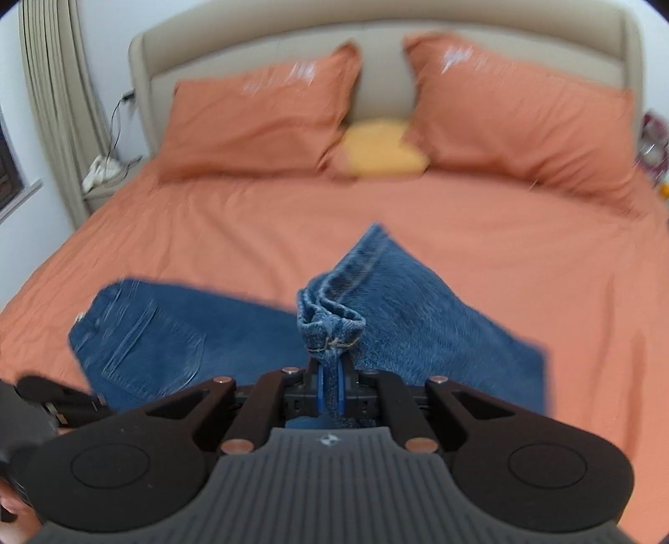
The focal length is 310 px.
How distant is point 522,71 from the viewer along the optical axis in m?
0.541

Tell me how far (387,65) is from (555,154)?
0.525 m

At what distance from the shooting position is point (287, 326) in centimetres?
41.7

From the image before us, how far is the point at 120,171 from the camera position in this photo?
1243 mm

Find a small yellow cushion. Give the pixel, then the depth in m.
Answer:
(383, 151), 0.721 m

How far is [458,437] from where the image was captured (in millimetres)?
62

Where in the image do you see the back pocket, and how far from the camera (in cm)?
(154,347), 40.8 cm

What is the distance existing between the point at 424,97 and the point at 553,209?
440mm

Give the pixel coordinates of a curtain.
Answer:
(54, 84)

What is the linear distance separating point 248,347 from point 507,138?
2.286 ft

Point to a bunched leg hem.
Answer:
(334, 322)

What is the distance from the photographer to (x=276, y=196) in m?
0.723

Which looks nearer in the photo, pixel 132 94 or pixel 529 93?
pixel 529 93

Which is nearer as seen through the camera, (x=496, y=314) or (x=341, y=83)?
(x=496, y=314)

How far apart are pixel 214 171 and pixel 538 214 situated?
858 millimetres

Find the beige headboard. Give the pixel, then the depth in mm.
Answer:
[376, 25], 688 mm

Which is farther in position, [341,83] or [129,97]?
[129,97]

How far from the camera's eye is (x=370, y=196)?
664mm

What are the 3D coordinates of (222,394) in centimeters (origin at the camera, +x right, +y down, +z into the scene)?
(-3.1, 3.0, 7.7)

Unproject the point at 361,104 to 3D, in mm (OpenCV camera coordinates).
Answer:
(81, -534, 824)

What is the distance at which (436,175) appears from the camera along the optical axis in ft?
2.322

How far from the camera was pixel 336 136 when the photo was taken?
2.406 feet
